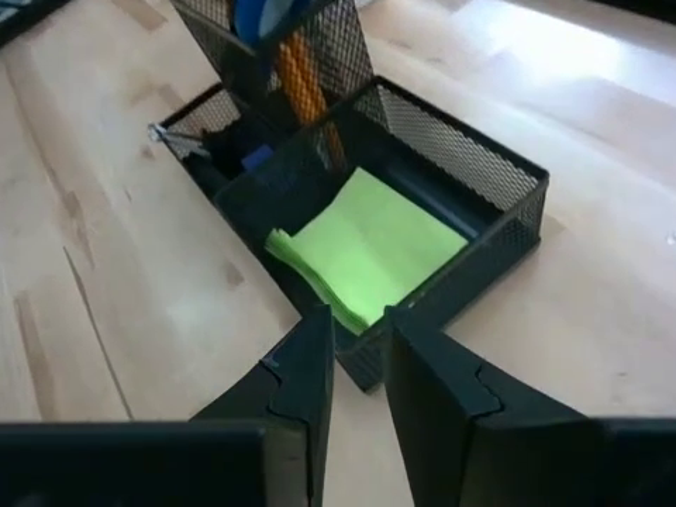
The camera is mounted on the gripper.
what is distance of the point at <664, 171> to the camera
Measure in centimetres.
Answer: 21.2 centimetres
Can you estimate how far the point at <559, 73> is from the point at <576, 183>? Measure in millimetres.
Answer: 80 millimetres
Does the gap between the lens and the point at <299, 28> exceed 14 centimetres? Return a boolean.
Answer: true
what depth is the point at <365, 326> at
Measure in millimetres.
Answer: 193 millimetres
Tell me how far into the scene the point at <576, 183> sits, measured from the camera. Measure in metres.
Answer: 0.221 metres
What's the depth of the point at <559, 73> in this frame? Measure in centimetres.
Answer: 26.1 centimetres
